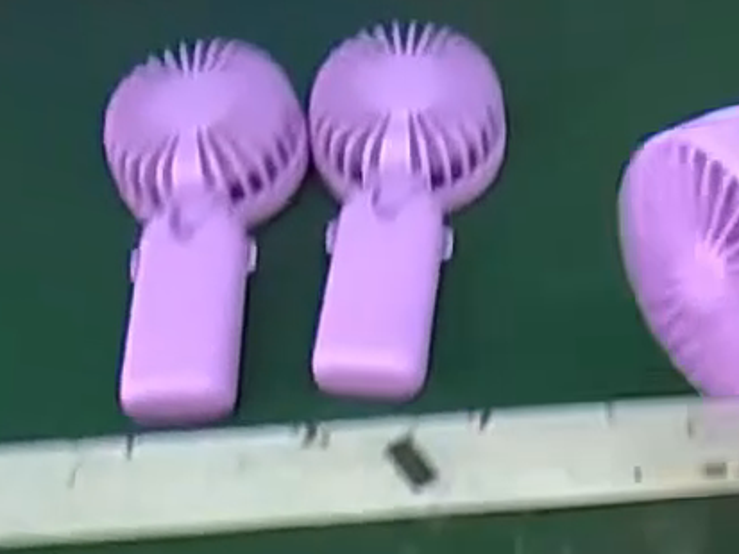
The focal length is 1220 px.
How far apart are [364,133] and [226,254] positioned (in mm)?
82

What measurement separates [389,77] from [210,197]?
0.094 metres

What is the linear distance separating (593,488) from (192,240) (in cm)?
19.5

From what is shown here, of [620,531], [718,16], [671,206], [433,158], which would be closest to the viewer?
[671,206]

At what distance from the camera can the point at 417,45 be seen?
553mm

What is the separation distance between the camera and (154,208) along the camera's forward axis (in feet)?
1.734

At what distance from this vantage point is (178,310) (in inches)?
19.33

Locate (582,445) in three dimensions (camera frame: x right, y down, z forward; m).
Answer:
(0.078, 0.062, 0.441)

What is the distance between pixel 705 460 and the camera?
0.433m

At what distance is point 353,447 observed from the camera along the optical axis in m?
0.447

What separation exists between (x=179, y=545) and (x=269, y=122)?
20.0 cm

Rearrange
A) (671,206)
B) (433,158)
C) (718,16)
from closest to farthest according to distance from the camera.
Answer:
1. (671,206)
2. (433,158)
3. (718,16)

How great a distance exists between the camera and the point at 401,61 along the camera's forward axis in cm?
54.2

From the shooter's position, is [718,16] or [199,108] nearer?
[199,108]

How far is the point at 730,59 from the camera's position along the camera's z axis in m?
0.703

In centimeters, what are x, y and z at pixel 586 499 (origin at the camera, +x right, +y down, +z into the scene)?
(7.7, 7.9, 42.7)

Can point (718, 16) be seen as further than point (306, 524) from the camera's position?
Yes

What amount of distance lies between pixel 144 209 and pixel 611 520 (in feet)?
0.793

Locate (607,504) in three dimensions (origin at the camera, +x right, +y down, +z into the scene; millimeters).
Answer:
(84, 80, 425)

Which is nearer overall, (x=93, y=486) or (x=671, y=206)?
(x=671, y=206)

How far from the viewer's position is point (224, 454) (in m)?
0.454

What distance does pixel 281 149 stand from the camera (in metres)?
0.547

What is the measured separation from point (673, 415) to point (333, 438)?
0.412 feet
